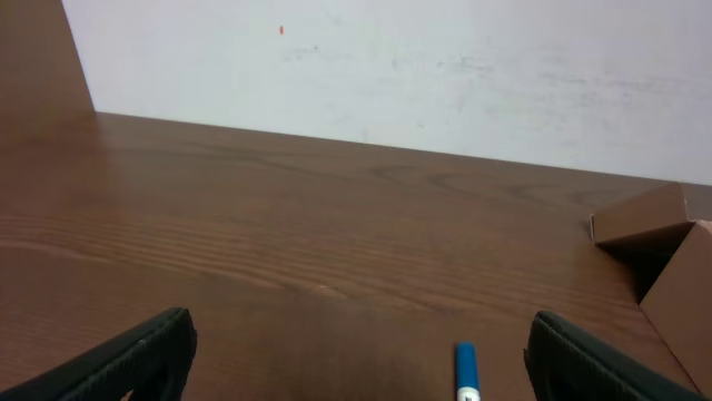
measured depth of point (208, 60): 59 centimeters.
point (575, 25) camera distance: 50 centimeters.
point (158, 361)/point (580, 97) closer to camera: Point (158, 361).
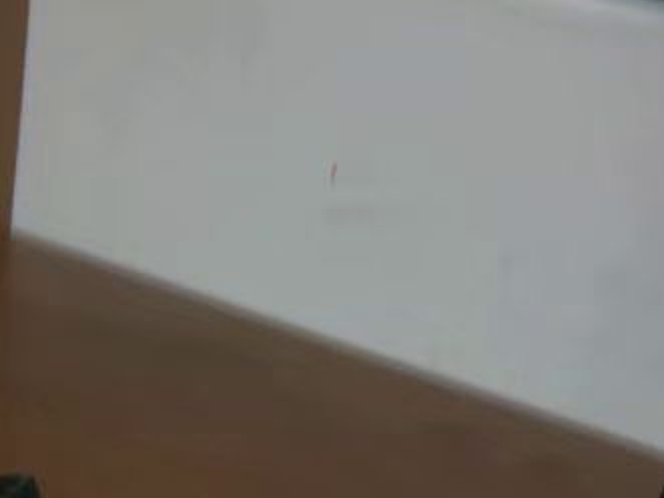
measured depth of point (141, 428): 46 centimeters.
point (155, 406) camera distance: 50 centimeters.
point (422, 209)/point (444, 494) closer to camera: Point (444, 494).
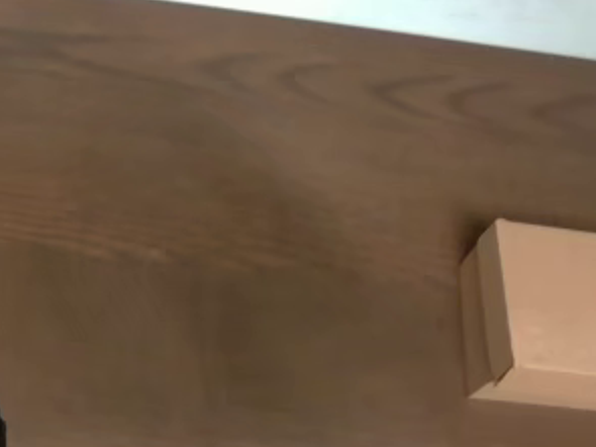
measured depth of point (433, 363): 62 centimeters.
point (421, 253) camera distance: 68 centimeters.
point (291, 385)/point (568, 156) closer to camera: Point (291, 385).
